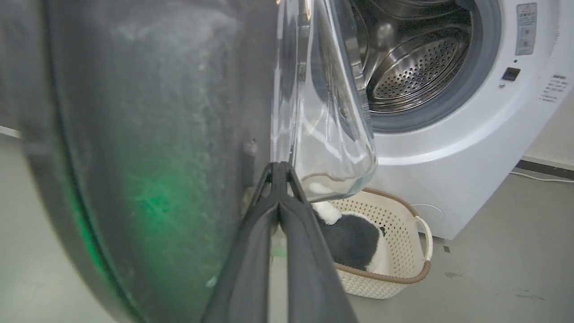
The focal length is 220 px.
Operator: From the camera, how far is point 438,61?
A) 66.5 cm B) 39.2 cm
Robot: A)
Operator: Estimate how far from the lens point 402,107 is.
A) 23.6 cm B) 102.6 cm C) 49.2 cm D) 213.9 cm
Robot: C)
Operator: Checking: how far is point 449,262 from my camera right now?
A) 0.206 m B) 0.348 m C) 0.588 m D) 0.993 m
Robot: C)
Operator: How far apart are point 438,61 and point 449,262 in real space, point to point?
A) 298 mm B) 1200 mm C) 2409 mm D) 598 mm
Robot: D)
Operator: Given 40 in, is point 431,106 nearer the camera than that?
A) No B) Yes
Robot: B)
